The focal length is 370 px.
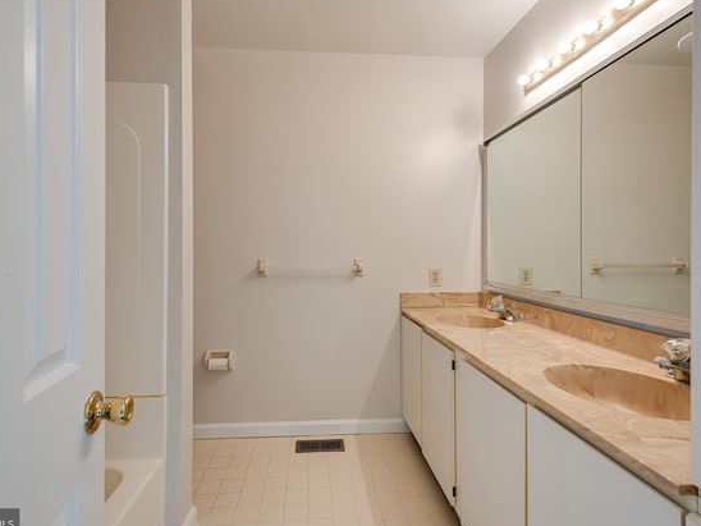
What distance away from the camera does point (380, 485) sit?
73.5 inches

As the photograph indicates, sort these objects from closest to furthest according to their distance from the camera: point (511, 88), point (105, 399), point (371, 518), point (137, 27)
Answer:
point (105, 399) → point (137, 27) → point (371, 518) → point (511, 88)

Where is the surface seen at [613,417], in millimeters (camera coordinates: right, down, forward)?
(578, 341, 832)

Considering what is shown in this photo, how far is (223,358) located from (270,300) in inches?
18.1

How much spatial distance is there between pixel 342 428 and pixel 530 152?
1.98m

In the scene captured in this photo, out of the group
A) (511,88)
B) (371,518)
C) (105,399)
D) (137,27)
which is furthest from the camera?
(511,88)

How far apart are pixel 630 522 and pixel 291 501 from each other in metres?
1.47

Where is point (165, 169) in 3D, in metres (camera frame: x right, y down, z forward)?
(-0.69, -0.35, 1.37)

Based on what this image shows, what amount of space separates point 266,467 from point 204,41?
2.53m

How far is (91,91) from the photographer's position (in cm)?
61

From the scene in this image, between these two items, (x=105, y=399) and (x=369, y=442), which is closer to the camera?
(x=105, y=399)

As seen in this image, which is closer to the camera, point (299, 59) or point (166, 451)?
point (166, 451)

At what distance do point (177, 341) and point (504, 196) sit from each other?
1.94m

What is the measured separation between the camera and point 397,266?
246cm

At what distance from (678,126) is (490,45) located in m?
1.54

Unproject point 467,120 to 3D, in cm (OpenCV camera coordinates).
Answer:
(78, -95, 250)

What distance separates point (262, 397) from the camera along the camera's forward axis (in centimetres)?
237

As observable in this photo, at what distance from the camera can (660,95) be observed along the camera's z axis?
4.04 feet

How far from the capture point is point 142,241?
136cm

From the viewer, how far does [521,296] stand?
2107 mm

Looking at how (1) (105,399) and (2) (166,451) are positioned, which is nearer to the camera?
(1) (105,399)

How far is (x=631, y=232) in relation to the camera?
135 cm

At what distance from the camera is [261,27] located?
6.98 feet
